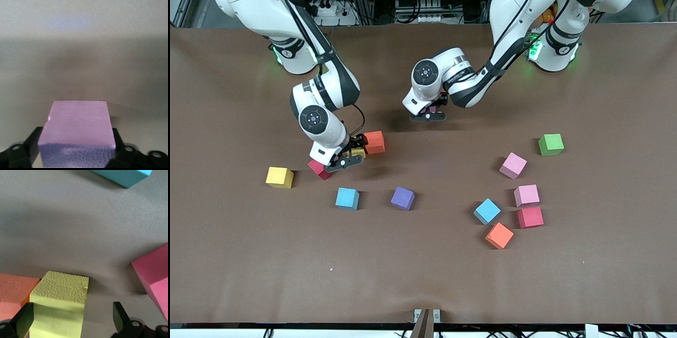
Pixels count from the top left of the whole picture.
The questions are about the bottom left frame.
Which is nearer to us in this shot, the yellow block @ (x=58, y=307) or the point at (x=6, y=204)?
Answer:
the yellow block @ (x=58, y=307)
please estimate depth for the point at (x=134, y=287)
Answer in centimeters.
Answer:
around 19.3 centimeters
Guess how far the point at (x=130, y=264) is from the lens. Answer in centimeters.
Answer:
around 18.2 centimeters
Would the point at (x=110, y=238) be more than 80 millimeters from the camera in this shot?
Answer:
yes
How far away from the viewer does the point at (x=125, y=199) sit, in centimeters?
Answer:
around 15.9 centimeters
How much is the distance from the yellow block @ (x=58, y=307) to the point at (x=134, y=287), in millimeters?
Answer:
around 114 millimeters
